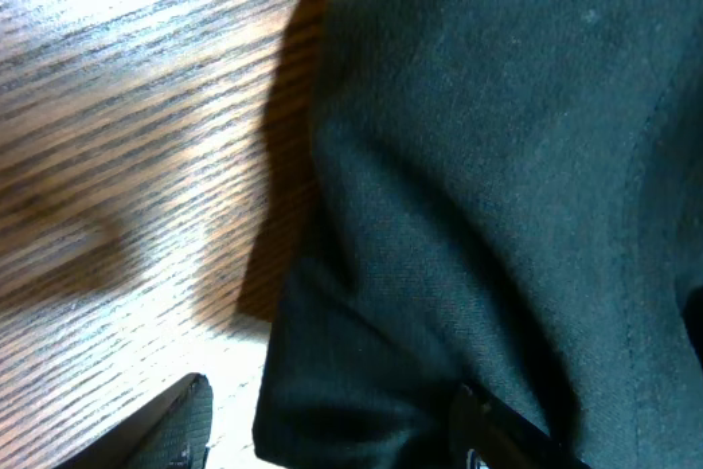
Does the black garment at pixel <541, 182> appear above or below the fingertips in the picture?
above
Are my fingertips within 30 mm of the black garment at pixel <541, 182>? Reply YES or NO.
NO
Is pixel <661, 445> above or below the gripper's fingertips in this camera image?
below
